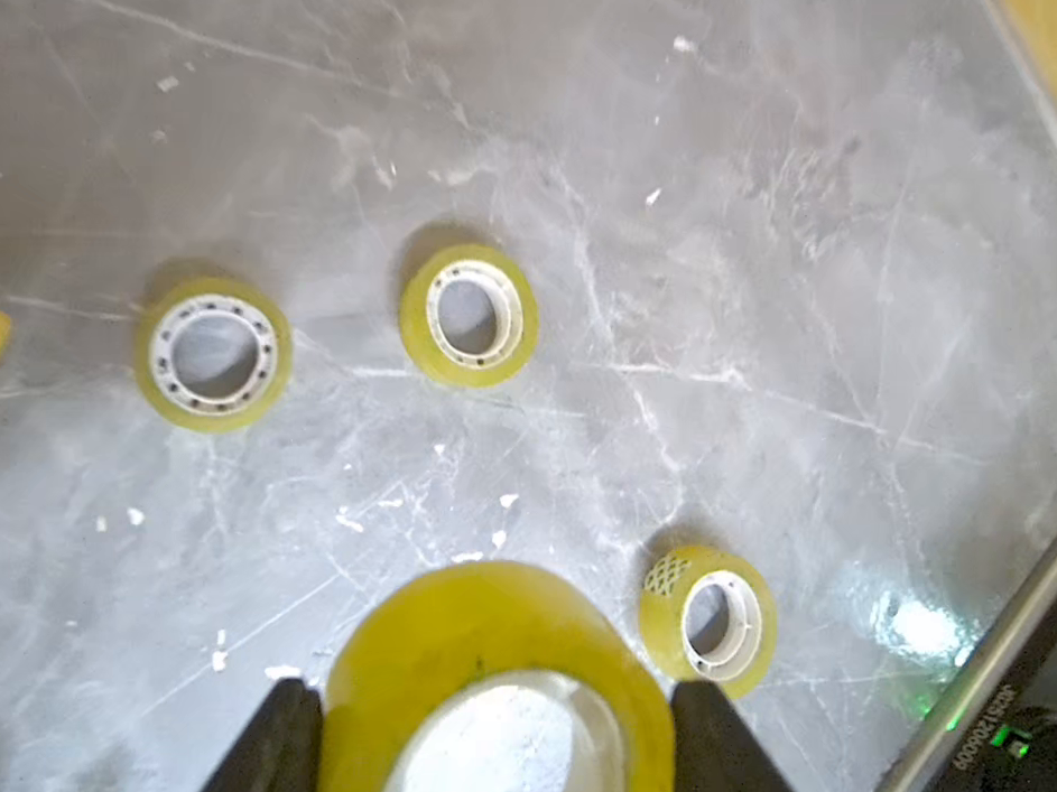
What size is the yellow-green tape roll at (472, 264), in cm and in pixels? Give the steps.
Physical size ≈ 4.9 cm
Edges: (399, 315), (537, 315)
Size in the image = 537 - 399 = 138 px
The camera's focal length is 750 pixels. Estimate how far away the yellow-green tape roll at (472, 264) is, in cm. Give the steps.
Distance = focal length · physical size / size in the image = 750 · 4.9 / 138 = 26.6 cm
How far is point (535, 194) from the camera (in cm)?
29.5
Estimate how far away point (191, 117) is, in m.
0.256
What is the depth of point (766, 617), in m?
0.282
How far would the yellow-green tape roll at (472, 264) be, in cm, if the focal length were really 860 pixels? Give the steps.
Distance = focal length · physical size / size in the image = 860 · 4.9 / 138 = 30.5 cm
